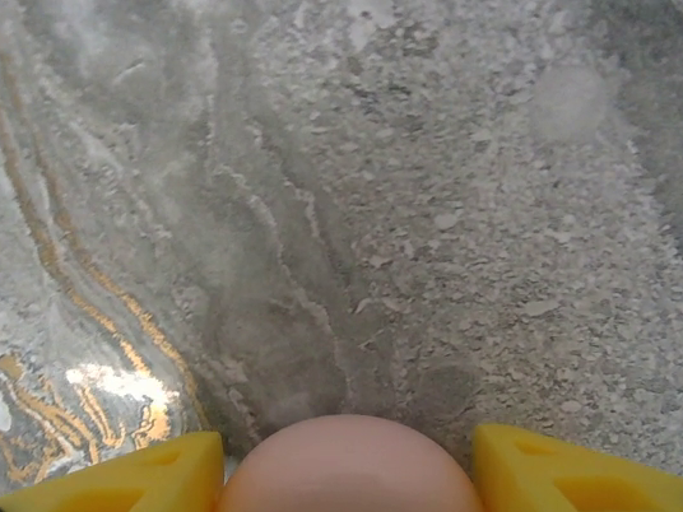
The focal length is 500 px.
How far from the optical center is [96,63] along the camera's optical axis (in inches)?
3.32

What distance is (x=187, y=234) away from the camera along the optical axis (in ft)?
0.294

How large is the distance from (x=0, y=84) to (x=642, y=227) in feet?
0.371

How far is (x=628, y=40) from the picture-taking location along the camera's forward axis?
0.077 meters

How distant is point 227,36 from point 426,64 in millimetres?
33

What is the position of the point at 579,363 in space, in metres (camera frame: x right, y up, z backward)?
(0.043, -0.019, -0.089)

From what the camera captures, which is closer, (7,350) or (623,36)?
(623,36)

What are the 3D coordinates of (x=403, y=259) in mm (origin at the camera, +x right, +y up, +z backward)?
(11, -1, -88)

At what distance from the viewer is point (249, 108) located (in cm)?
8.4

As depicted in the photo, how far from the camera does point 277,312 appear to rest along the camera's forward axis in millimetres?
92

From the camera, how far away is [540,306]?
8.8 cm

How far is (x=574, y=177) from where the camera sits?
3.24 inches

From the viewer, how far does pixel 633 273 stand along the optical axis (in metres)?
0.085

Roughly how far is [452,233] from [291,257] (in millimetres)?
29

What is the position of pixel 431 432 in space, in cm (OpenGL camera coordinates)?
(1.7, -3.4, -9.5)

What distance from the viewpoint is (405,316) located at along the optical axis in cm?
9.0

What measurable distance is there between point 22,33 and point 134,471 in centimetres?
7.5

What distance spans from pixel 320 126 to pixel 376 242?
2.2 cm

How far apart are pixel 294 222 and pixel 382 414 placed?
0.040m
